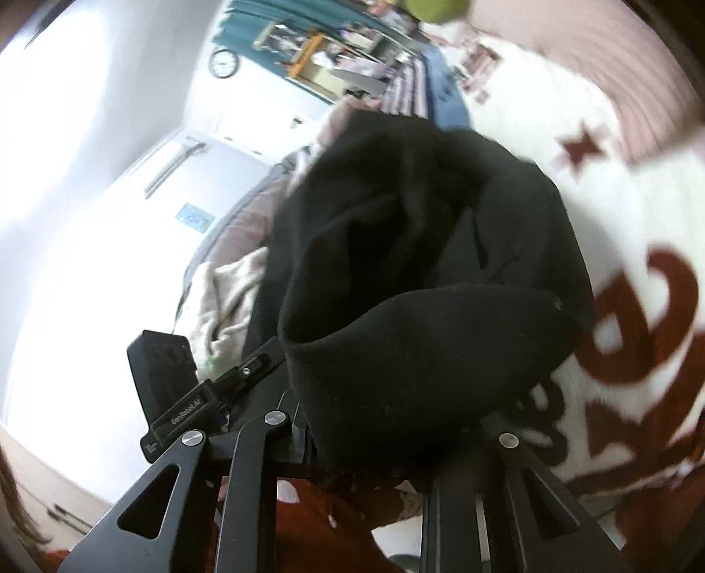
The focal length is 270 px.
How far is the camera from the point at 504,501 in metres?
0.047

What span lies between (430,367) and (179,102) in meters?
4.279

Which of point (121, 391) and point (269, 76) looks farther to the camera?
point (269, 76)

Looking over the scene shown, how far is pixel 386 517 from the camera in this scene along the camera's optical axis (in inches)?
14.85

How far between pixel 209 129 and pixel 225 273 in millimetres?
3953

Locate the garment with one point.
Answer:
(423, 273)

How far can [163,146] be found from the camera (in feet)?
8.597

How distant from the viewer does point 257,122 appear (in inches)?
116.34

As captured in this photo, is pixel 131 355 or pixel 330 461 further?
pixel 131 355

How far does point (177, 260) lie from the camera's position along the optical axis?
7.993 feet

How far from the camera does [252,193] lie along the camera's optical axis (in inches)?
34.12

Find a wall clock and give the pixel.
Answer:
[224, 63]

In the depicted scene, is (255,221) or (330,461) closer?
(330,461)

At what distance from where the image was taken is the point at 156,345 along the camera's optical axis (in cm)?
21.1

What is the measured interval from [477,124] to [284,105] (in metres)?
3.411

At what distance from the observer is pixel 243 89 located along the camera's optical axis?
8.239ft

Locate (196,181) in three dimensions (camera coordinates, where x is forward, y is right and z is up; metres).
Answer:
(2.858, -1.918, 1.499)

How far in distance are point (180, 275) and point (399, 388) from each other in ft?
9.559

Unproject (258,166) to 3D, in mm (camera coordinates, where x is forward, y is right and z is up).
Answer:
(3461, -1270, 1915)
